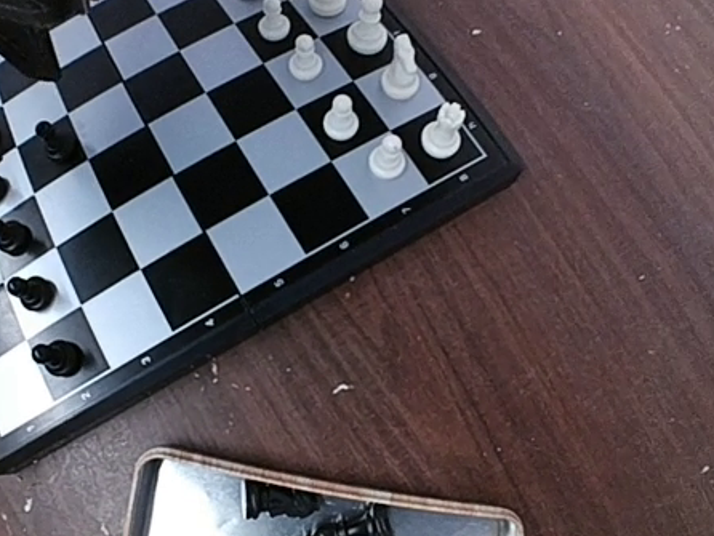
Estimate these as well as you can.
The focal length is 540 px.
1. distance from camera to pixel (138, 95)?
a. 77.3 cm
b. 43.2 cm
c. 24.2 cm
c
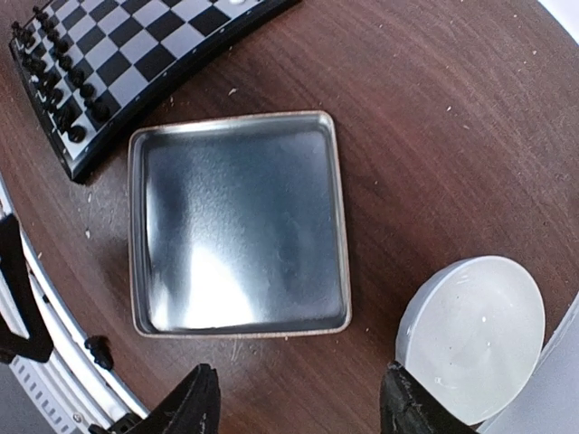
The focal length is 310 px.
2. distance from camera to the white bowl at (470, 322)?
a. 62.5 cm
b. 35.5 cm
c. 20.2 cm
c
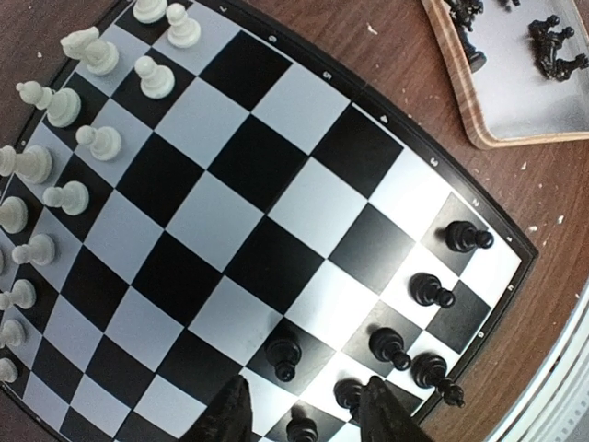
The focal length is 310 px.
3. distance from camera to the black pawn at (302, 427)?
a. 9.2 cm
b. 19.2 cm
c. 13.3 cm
c
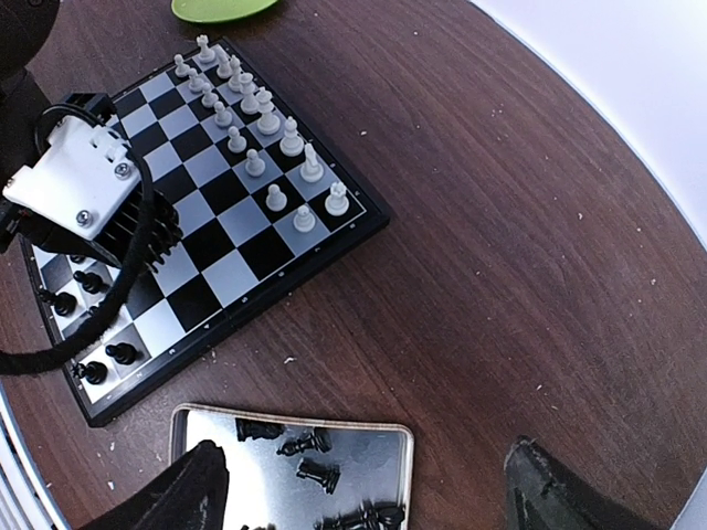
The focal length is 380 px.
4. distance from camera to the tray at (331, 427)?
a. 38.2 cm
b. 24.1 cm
b
